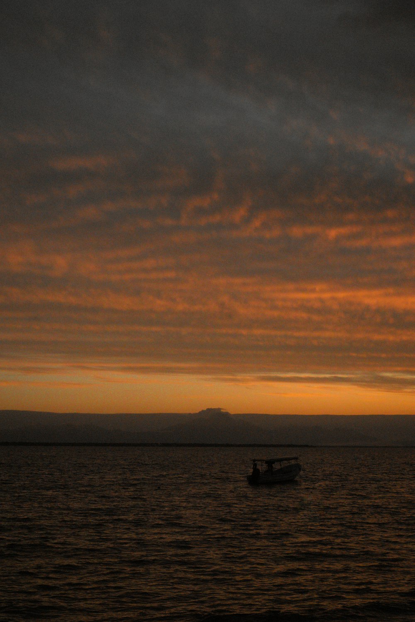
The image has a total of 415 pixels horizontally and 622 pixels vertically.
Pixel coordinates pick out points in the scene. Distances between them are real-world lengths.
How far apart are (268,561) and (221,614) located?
10.4 meters

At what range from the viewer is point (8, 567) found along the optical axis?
31.3m

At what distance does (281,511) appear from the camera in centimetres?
5809

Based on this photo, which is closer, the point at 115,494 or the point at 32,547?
the point at 32,547

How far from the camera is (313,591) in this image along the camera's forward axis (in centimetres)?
2720

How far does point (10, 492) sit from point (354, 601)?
57.0m

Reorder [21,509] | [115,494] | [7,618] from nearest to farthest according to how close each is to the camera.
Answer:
[7,618] → [21,509] → [115,494]

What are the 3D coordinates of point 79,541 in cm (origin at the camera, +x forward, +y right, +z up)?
(3888, -894, -1609)

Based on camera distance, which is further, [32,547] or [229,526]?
[229,526]

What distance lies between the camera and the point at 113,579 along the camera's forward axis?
95.9ft

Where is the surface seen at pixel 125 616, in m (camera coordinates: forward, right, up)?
(23.38, -3.46, -12.83)

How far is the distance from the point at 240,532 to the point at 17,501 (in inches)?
1175

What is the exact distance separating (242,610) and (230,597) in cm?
207

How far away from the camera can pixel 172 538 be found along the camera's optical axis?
133 ft

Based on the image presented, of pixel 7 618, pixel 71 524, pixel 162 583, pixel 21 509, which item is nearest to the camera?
pixel 7 618

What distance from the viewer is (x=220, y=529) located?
147ft

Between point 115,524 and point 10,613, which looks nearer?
point 10,613

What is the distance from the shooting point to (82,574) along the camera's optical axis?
30.0 m

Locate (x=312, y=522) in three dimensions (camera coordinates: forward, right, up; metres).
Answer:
(49.28, 9.27, -18.75)

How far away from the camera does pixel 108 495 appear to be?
69875mm

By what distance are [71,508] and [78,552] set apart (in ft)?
73.9

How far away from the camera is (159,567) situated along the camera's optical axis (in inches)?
1259

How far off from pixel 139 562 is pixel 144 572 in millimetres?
2194
